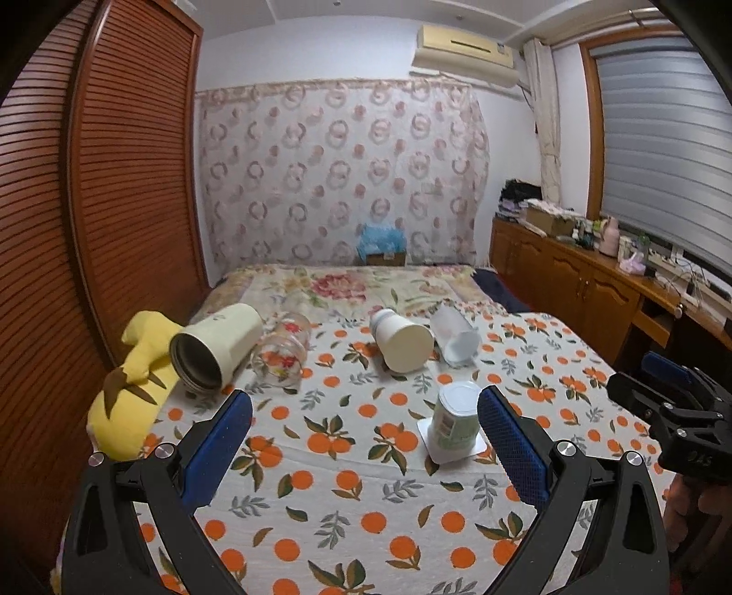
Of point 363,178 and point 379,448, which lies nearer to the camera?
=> Point 379,448.
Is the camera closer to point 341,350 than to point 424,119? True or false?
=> True.
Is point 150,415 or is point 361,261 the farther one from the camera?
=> Point 361,261.
